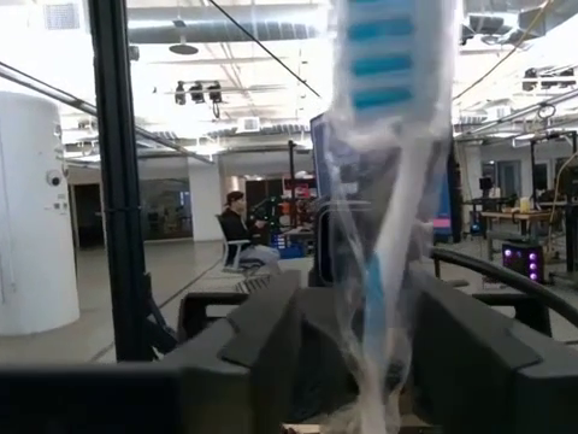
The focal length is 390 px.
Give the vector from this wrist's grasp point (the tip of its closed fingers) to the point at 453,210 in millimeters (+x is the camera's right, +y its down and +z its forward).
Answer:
(333, -33, 703)

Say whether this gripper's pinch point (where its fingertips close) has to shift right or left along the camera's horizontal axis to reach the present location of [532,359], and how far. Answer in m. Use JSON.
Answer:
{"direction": "right", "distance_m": 0.019}

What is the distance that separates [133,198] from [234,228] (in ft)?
13.08

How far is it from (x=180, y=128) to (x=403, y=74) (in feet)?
18.38

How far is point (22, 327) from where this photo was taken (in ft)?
12.43

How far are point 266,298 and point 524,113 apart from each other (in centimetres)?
616.3

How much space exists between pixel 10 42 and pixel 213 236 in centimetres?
299.4

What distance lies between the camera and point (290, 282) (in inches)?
3.76

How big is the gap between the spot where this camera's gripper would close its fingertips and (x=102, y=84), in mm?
506

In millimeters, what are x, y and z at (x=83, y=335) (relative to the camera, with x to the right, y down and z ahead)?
(-1893, 1100, 3740)

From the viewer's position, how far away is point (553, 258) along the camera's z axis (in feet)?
15.31

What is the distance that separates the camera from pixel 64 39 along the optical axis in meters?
3.42

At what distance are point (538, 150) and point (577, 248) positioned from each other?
1.59 metres

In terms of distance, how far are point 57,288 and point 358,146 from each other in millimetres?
4499

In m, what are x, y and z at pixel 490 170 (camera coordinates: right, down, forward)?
(2.851, -0.656, 5.308)

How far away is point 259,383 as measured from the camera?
0.217 feet

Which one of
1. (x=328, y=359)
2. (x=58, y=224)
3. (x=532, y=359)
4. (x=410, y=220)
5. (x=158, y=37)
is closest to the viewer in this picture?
(x=532, y=359)

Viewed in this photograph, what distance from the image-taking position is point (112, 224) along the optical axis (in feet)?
1.68

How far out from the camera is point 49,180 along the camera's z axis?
3.81m

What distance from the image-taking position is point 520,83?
16.462 ft

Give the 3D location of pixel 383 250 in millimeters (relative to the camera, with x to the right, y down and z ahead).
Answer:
(22, 8, 89)

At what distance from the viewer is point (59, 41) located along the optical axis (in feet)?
11.32

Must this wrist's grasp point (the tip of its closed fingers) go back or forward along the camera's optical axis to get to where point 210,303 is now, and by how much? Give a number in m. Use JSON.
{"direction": "forward", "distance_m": 0.109}

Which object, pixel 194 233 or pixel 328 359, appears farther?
pixel 194 233

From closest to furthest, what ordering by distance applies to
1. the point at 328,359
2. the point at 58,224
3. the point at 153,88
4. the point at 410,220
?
the point at 410,220 < the point at 328,359 < the point at 58,224 < the point at 153,88

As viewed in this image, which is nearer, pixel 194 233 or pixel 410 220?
pixel 410 220

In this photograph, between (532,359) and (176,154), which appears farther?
(176,154)
